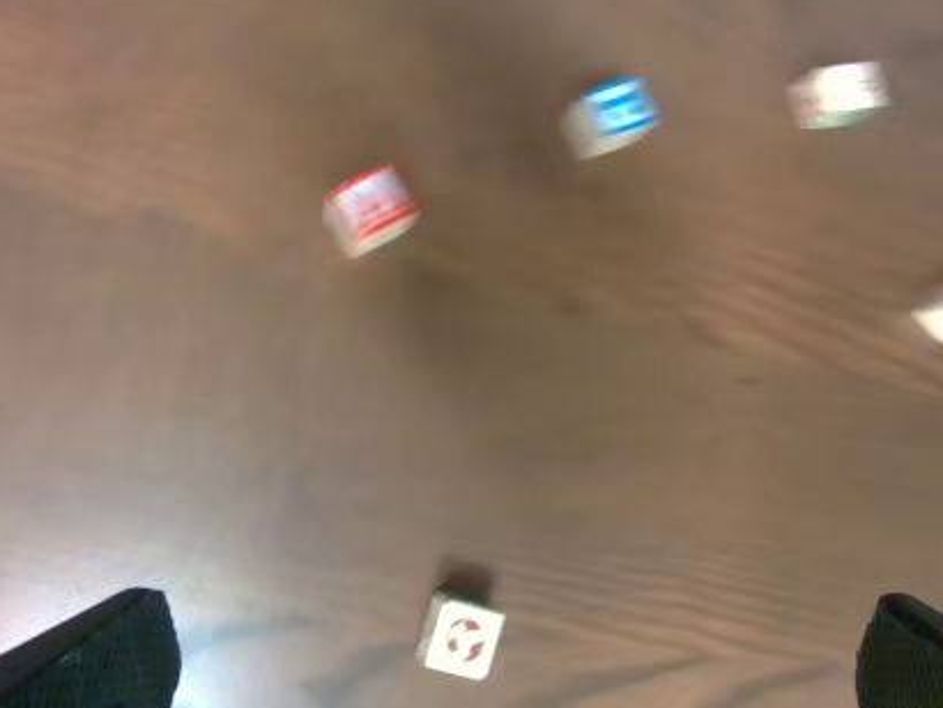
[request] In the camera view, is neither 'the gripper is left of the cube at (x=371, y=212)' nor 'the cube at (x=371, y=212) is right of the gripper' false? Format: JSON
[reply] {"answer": "no"}
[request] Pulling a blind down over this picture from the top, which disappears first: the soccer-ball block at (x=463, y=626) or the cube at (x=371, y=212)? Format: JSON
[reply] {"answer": "the cube"}
